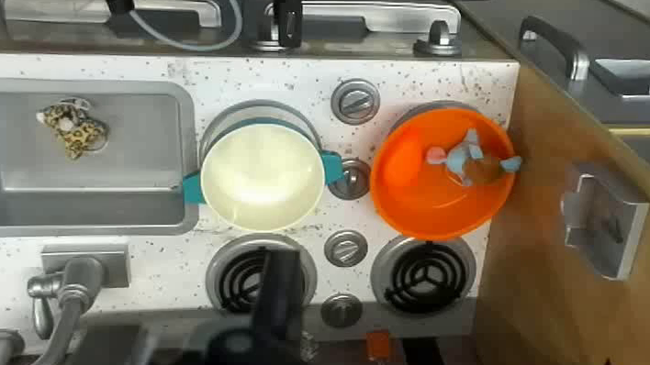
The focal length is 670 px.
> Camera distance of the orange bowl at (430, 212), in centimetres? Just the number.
73.8
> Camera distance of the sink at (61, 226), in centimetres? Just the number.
77.5
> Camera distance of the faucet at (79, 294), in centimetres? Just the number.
75.1
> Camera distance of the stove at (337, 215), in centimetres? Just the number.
78.0
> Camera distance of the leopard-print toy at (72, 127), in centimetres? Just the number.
78.5
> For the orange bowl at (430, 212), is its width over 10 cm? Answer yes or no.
yes
